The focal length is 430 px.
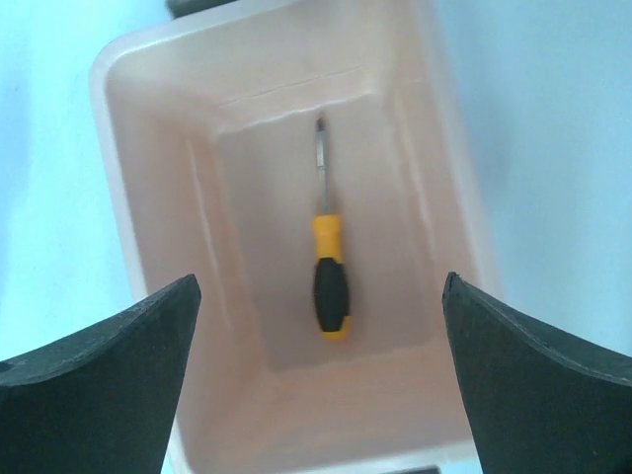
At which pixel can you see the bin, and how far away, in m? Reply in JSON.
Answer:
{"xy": [158, 163], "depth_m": 0.308}

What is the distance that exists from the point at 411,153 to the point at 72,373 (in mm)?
319

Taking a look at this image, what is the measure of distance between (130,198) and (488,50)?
318 mm

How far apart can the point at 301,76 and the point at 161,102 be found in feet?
0.36

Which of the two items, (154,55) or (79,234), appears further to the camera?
(79,234)

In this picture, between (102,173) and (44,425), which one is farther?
(102,173)

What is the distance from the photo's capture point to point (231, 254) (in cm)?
39.0

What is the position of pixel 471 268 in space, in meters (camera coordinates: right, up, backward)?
(0.096, -0.019, -0.259)

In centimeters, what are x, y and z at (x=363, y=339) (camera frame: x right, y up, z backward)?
(4.3, -9.2, -38.5)

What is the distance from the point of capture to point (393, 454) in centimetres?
24.6

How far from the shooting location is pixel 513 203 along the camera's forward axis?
0.37 metres

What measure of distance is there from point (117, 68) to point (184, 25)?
5.2cm

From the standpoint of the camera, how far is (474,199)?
9.78 inches

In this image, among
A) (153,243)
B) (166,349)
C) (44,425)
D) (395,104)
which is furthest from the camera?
(395,104)

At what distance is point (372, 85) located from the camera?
0.37m

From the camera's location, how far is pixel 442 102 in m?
0.24

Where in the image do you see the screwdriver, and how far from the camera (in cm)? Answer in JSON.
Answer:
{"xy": [330, 284], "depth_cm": 36.8}

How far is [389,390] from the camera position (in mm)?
334

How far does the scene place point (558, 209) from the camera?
36.6 cm
